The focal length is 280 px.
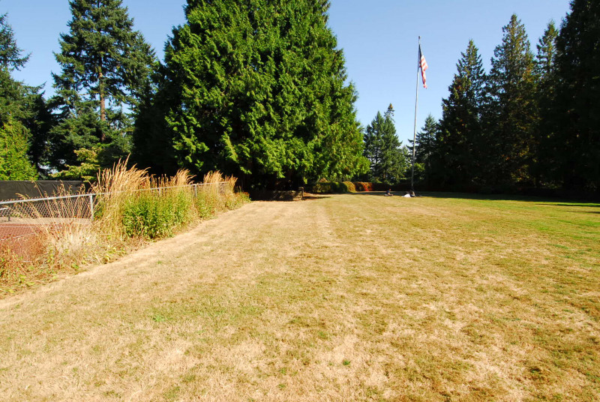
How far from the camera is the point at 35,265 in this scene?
15.6ft

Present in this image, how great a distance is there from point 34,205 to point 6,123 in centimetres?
3562

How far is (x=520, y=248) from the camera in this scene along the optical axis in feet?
20.4

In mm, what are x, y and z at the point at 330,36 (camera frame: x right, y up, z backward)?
(2437, 13208, -22344)

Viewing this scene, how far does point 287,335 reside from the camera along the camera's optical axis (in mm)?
2920

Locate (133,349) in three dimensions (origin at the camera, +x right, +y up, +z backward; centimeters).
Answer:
(-163, -145, -273)

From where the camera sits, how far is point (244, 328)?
3.06 m

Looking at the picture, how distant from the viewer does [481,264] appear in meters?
5.19

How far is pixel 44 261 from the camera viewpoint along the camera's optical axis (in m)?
4.95

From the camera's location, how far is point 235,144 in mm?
17188

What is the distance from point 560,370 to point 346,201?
61.0 feet

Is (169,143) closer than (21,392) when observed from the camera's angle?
No

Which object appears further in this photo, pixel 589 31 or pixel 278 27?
pixel 589 31

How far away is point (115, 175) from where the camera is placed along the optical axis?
688 cm

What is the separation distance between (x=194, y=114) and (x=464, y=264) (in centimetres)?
1643

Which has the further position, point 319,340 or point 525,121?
point 525,121

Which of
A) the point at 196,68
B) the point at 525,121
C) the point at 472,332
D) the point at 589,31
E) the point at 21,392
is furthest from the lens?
the point at 525,121

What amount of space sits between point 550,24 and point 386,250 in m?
45.4

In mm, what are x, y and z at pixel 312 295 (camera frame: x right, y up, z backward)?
(174, -1324, -3918)

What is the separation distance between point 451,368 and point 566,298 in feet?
8.42

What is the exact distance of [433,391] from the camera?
213 centimetres

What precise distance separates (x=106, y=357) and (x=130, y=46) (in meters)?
42.1

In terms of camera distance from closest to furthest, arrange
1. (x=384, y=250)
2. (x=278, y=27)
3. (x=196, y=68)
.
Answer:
(x=384, y=250) → (x=196, y=68) → (x=278, y=27)
